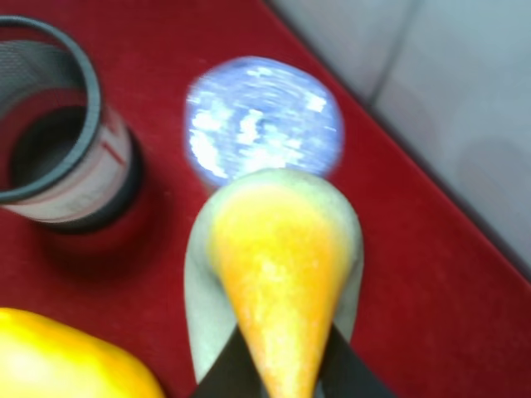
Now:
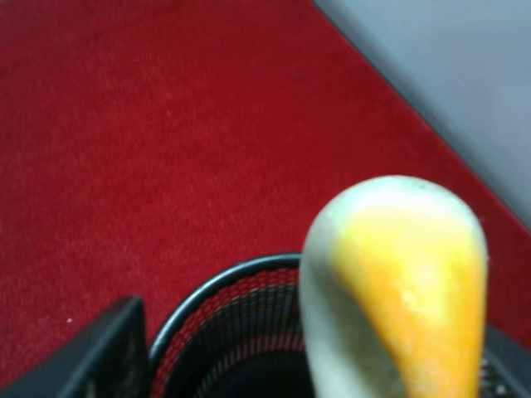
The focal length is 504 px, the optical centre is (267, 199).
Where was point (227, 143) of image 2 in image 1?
out of view
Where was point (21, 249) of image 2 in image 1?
out of view
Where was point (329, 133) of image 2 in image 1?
out of view
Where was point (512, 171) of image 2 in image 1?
out of view
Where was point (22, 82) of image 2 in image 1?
out of view
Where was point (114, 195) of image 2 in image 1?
out of view
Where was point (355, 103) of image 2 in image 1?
out of view
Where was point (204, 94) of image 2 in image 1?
out of view
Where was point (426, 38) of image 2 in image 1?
out of view
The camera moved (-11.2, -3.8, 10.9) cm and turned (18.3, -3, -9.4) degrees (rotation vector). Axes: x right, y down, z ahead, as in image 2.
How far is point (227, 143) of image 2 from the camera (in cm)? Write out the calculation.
In image 1: out of view, so can't triangulate
Depth by eye ≈ 28.7 cm
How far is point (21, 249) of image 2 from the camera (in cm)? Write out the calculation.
In image 1: out of view, so can't triangulate
Depth by eye ≈ 25.0 cm
